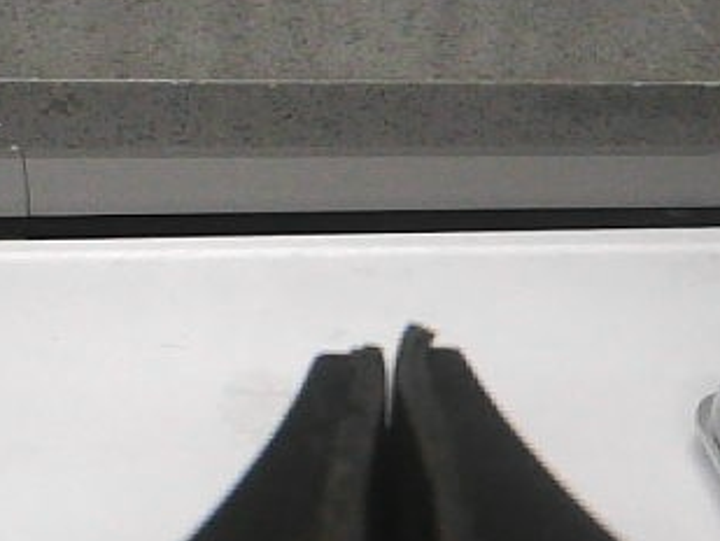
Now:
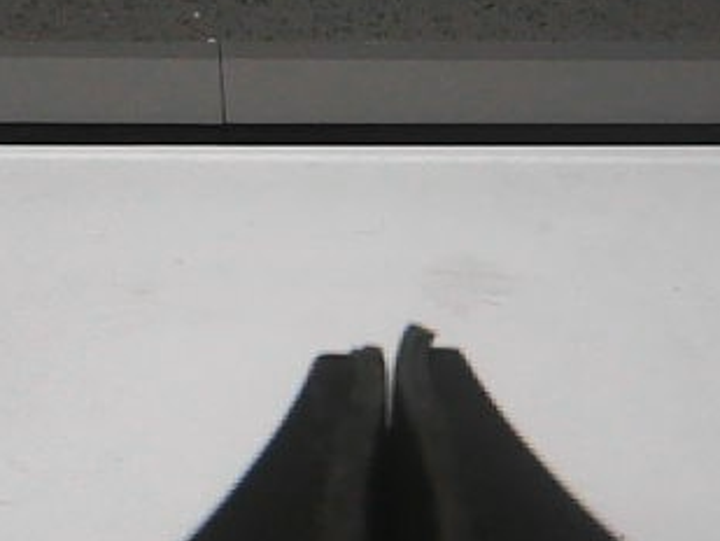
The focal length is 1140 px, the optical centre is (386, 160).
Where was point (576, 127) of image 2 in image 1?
[372, 216]
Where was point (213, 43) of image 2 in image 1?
[15, 149]
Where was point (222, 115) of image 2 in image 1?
[26, 208]
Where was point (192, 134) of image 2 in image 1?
out of view
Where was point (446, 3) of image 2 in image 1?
[246, 113]
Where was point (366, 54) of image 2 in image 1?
[171, 156]
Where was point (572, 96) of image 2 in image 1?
[367, 190]
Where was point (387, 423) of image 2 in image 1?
on the gripper
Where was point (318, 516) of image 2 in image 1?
on the gripper
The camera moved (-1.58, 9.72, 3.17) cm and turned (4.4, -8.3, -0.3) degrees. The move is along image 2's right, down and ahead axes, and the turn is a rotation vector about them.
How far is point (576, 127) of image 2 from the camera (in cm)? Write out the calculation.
Same point in image 1: (372, 216)
Lens distortion: small
Corrected for the turn = (372, 216) rotated by (-4.4, 8.3, 0.3) degrees = (538, 306)
Disparity in y = 306 - 127 = 179 px
Pixels from centre = 306 - 160 = 146 px
Depth = (focal length * move down - pixels from centre * move ahead) / disparity = (1140 * 9.72 - 146 * 3.17) / 179 = (11080.8 - 462.82) / 179 = 10617.98 / 179 = 59.3 cm
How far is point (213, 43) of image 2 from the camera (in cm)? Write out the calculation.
Same point in image 1: (15, 149)
Lens distortion: small
Corrected for the turn = (15, 149) rotated by (-4.4, 8.3, 0.3) degrees = (190, 234)
Disparity in y = 234 - 43 = 191 px
Pixels from centre = 234 - 160 = 74 px
Depth = (focal length * move down - pixels from centre * move ahead) / disparity = (1140 * 9.72 - 74 * 3.17) / 191 = (11080.8 - 234.58) / 191 = 10846.22 / 191 = 56.8 cm
